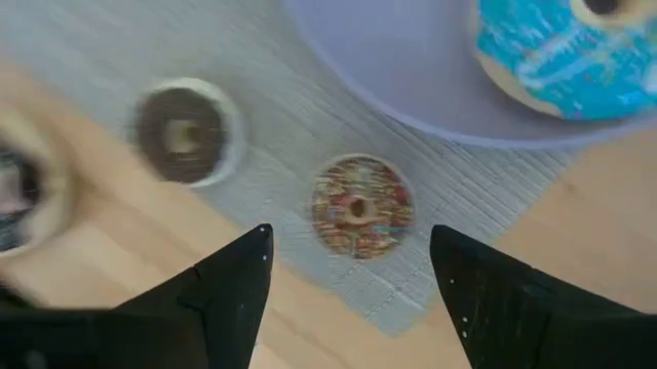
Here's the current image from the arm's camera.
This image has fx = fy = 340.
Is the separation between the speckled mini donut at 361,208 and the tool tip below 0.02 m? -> no
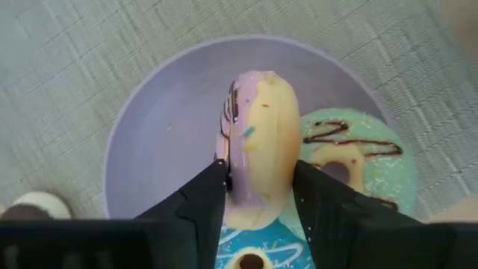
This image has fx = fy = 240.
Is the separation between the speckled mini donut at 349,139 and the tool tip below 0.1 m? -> yes
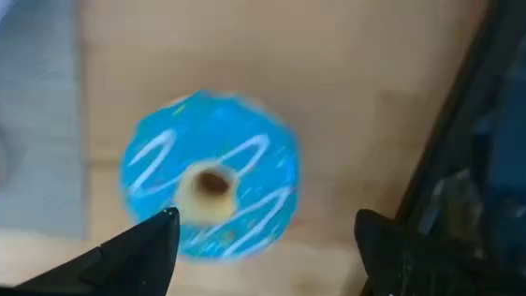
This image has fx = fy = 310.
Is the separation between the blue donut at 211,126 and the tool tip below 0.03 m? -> no
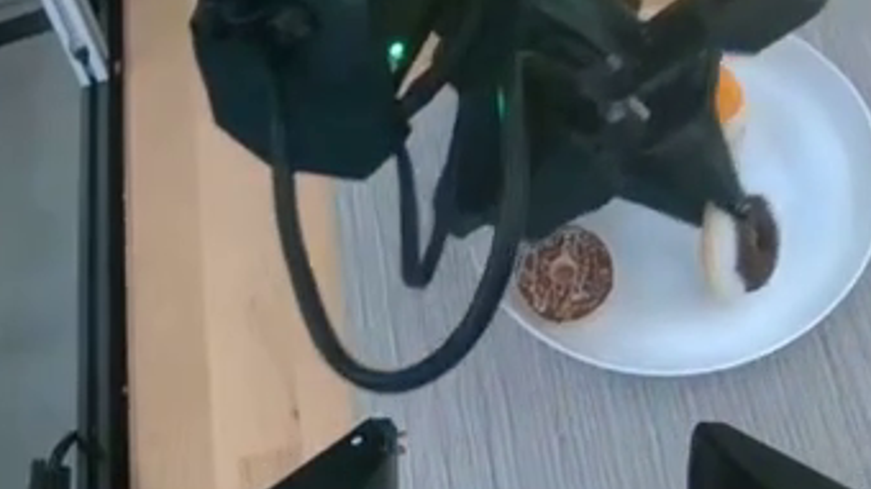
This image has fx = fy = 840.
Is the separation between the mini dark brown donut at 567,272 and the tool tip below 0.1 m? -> no
